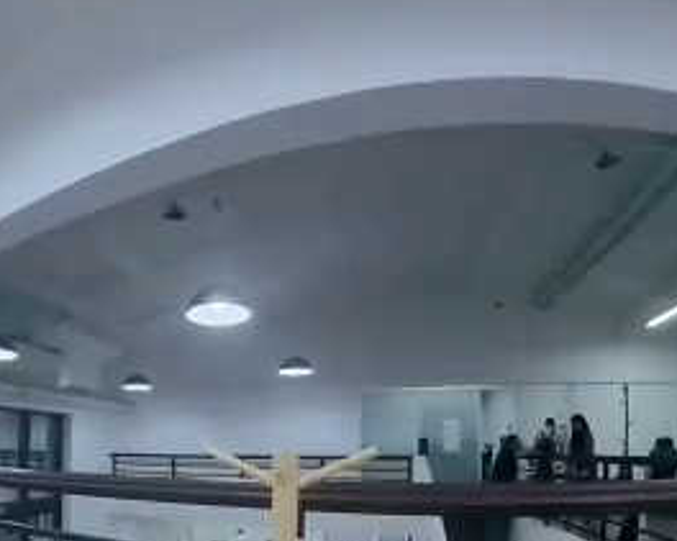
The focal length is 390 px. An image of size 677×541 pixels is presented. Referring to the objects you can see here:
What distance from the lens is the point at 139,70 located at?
1.612 m

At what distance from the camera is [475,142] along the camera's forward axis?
3521mm

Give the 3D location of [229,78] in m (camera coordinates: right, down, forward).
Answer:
(-0.348, -0.727, 1.456)

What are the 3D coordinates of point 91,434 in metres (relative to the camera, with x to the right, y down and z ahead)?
(-4.159, 2.629, 5.290)

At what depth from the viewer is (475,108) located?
1401mm

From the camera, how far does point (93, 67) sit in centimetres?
172.2

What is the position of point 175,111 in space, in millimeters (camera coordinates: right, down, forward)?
(-551, -625, 1424)

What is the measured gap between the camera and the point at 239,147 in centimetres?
142.7

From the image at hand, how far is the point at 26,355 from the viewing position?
3.571m

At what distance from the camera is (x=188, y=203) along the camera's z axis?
3577mm

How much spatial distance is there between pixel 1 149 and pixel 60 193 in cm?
74.3

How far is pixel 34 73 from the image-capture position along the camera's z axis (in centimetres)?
186.2

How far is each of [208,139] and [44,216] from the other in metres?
0.834

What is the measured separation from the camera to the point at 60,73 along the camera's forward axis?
178.8 centimetres

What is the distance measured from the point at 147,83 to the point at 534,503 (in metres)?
1.937
